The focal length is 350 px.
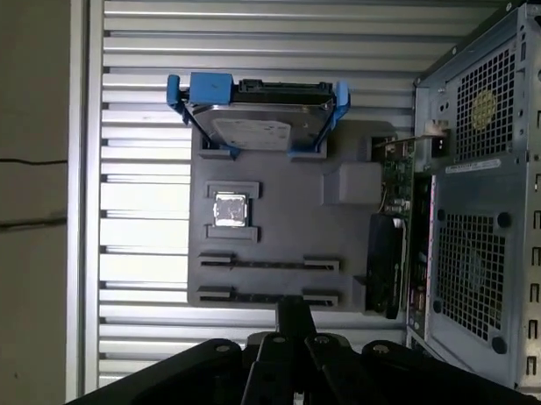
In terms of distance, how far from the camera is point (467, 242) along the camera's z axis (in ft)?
0.868

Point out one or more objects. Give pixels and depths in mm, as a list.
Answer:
- processor chip [231,209]: 357 mm

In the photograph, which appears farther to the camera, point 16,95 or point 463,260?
point 16,95

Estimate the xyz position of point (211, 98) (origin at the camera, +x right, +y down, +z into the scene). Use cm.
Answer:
(-3.7, -6.5, 21.8)

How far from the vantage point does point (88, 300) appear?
0.376m

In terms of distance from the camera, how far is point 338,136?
37.0cm

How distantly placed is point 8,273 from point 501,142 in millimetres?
1433

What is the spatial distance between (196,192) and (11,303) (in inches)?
46.91

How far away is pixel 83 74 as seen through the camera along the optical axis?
0.378 m

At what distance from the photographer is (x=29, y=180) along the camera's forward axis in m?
1.158

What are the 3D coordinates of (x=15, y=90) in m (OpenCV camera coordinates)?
(-0.870, -0.381, 1.169)

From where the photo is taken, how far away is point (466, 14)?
0.376 metres

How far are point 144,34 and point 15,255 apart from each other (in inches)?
44.78

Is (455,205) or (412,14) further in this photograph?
(412,14)

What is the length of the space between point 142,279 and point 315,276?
7.41 inches

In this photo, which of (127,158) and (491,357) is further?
(127,158)

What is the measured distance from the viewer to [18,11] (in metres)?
1.171

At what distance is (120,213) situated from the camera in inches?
14.92
